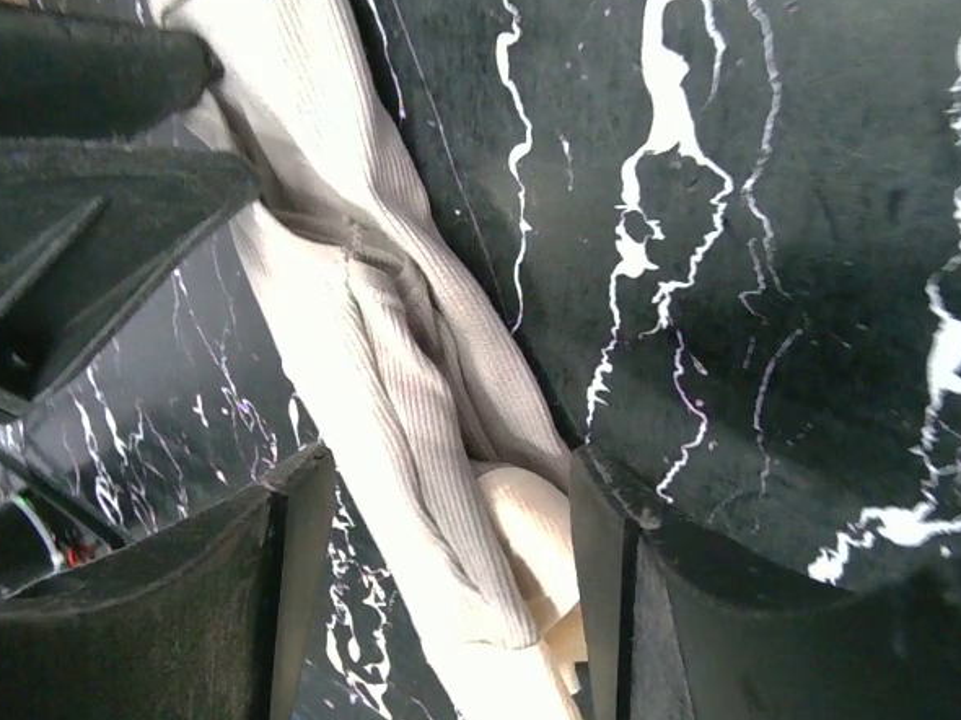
[request] Is the gripper going to be short of the garment seen at [404, 367] even after moving 1.9 cm in the direction it points? Return JSON.
[reply] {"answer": true}
[request] The gripper needs to line up with the garment seen at [404, 367]; what side-to-side move does that take in cm? Return JSON. Count right as positive.
[reply] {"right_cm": -1.2}
